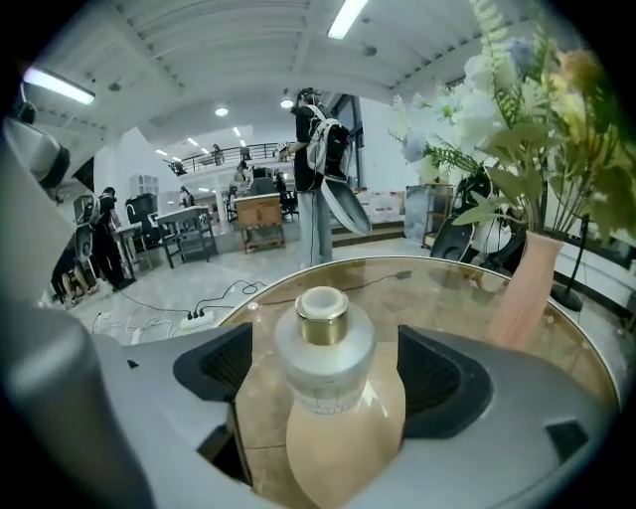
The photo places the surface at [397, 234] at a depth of 2.15 metres.
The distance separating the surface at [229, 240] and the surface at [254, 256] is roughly 0.70 metres.
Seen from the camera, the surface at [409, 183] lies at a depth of 2.38 metres.
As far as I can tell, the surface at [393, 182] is 2.78 metres from the camera.
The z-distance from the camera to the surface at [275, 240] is 2.19 metres.
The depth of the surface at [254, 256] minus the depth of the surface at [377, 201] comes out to -0.52 metres.
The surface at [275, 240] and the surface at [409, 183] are 2.59 metres apart.
